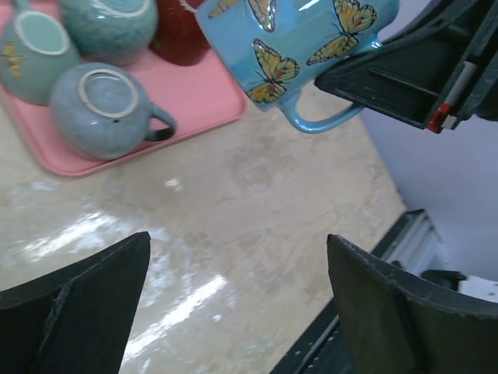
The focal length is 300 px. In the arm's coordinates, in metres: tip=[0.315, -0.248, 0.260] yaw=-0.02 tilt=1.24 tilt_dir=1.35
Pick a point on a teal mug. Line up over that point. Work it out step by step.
Teal mug: pixel (274, 44)
Going straight down, the gripper lands at: (136, 272)
Error right in the image ≈ 0.016 m
Error up in the image ≈ 0.117 m
Image right, in the arm's axes = (cos(yaw), sin(yaw)) = (cos(-0.02), sin(-0.02)) = (1.000, -0.020)
Image up, in the arm's axes = (-sin(yaw), cos(yaw)) = (0.020, 1.000)
Move = error right × image right + error up × image up = 0.016 × (1.000, -0.020) + 0.117 × (0.020, 1.000) = (0.018, 0.117) m
Target = tip + move = (0.315, -0.248) + (0.018, 0.117) = (0.333, -0.131) m
Length of the move = √(0.018² + 0.117²) = 0.118 m
Lined up before the move (within 0.02 m)? 0.118 ≥ 0.02, so no
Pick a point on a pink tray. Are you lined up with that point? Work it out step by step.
Pink tray: pixel (199, 93)
Going straight down, the gripper lands at: (136, 272)
Error right in the image ≈ 0.060 m
Error up in the image ≈ 0.265 m
Image right, in the arm's axes = (cos(yaw), sin(yaw)) = (cos(-0.02), sin(-0.02)) = (1.000, -0.020)
Image up, in the arm's axes = (-sin(yaw), cos(yaw)) = (0.020, 1.000)
Move = error right × image right + error up × image up = 0.060 × (1.000, -0.020) + 0.265 × (0.020, 1.000) = (0.065, 0.264) m
Target = tip + move = (0.315, -0.248) + (0.065, 0.264) = (0.380, 0.016) m
Length of the move = √(0.065² + 0.264²) = 0.272 m
Lined up (within 0.02 m)? 0.272 ≥ 0.02, so no
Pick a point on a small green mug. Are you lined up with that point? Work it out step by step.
Small green mug: pixel (39, 52)
Going straight down, the gripper lands at: (136, 272)
Error right in the image ≈ -0.129 m
Error up in the image ≈ 0.197 m
Image right, in the arm's axes = (cos(yaw), sin(yaw)) = (cos(-0.02), sin(-0.02)) = (1.000, -0.020)
Image up, in the arm's axes = (-sin(yaw), cos(yaw)) = (0.020, 1.000)
Move = error right × image right + error up × image up = -0.129 × (1.000, -0.020) + 0.197 × (0.020, 1.000) = (-0.125, 0.200) m
Target = tip + move = (0.315, -0.248) + (-0.125, 0.200) = (0.190, -0.048) m
Length of the move = √((-0.125)² + 0.200²) = 0.236 m
Lined up (within 0.02 m)? 0.236 ≥ 0.02, so no
